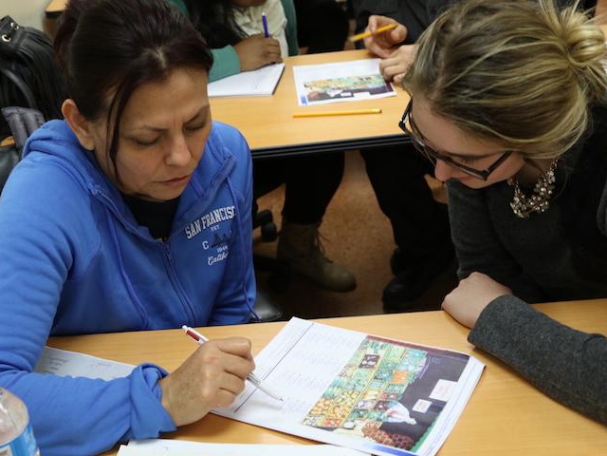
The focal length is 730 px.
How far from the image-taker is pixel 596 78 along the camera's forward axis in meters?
1.10

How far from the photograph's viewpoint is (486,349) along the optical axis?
3.66ft

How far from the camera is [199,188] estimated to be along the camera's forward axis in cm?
135

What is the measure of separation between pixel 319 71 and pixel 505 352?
4.74ft

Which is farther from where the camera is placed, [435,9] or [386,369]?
[435,9]

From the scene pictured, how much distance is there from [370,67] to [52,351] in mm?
1455

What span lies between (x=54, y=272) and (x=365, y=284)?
1727mm

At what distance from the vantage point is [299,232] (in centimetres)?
270

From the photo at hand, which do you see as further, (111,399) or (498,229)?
(498,229)

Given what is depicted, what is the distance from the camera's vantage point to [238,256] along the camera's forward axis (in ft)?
4.84

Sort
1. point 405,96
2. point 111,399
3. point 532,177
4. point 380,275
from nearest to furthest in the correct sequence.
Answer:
point 111,399 < point 532,177 < point 405,96 < point 380,275

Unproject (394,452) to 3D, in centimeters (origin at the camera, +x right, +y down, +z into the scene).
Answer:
(12, 29, 95)

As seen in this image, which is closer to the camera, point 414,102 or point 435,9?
point 414,102

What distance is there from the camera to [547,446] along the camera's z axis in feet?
3.15

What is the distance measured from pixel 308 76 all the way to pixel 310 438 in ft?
4.97

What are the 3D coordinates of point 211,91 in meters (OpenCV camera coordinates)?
(-0.28, -0.42, 2.23)

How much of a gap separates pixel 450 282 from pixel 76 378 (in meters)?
1.83

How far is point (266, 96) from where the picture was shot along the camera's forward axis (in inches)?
86.0

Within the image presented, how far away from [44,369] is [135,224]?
0.91 feet

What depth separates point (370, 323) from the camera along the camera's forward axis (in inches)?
48.3

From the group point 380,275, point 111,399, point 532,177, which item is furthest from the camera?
point 380,275

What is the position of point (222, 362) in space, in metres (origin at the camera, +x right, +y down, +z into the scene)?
(-0.11, 0.19, 1.03)

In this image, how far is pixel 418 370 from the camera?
109 centimetres
